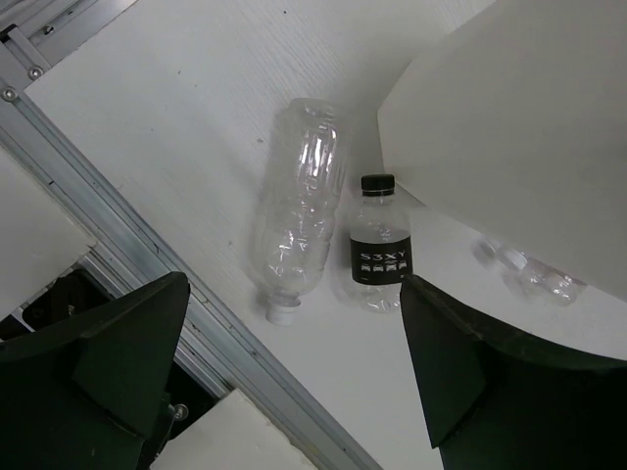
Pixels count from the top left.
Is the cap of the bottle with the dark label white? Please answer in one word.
No

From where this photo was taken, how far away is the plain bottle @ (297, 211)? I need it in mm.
395mm.

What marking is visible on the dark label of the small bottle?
The dark label bears light-coloured printed characters.

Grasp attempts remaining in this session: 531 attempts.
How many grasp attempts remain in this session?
There are 531 attempts remaining in this session.

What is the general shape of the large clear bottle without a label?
Roughly cylindrical

